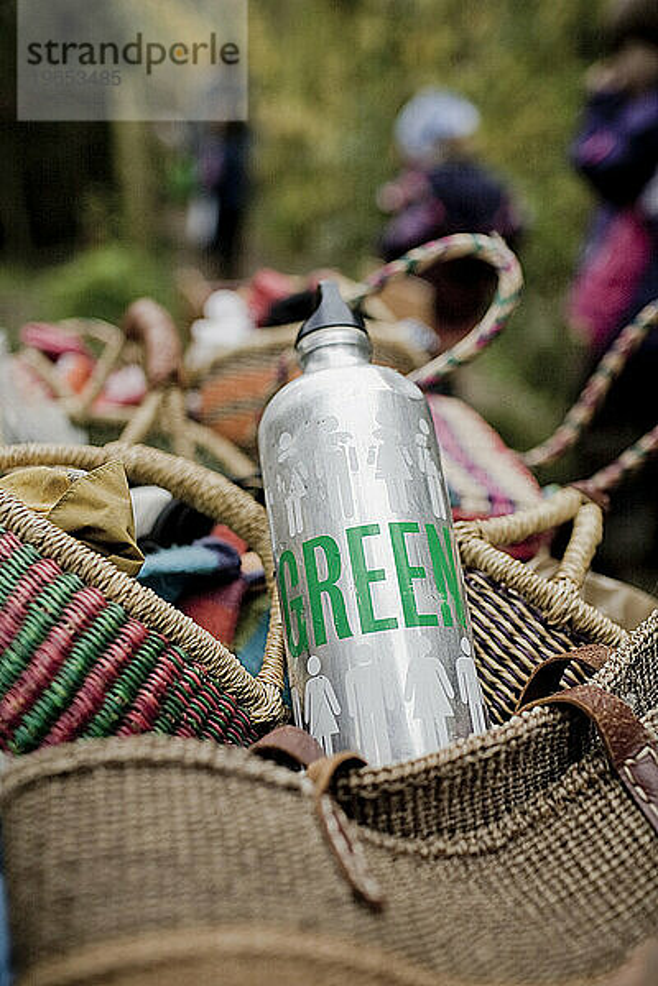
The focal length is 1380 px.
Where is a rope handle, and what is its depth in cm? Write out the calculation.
Pixel: (494, 311)
Edges: (415, 382), (486, 237)
Span in the image = √((486 − 415)² + (382 − 237)²) = 161 px
True span ≈ 8.9 cm
Depth = focal length × true span ÷ span in the image = 1380 × 8.9 ÷ 161 = 76.3 cm
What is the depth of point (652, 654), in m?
0.60
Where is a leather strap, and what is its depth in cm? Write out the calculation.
Pixel: (324, 802)
Edges: (287, 727), (380, 909)
Span in the image = √((380 − 287)² + (909 − 727)²) = 204 px
True span ≈ 7.6 cm
Depth = focal length × true span ÷ span in the image = 1380 × 7.6 ÷ 204 = 51.4 cm
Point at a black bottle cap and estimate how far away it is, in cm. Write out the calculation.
Pixel: (331, 311)
Edges: (300, 327), (359, 313)
Span in the image = √((359 − 300)² + (327 − 313)²) = 61 px
True span ≈ 2.9 cm
Depth = focal length × true span ÷ span in the image = 1380 × 2.9 ÷ 61 = 65.6 cm
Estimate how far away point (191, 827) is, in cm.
48.9
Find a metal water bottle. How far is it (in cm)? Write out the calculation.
Pixel: (364, 551)
Edges: (321, 285), (400, 758)
Span in the image = √((400 − 321)² + (758 − 285)²) = 480 px
True span ≈ 20.9 cm
Depth = focal length × true span ÷ span in the image = 1380 × 20.9 ÷ 480 = 60.1 cm
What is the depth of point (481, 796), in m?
0.56
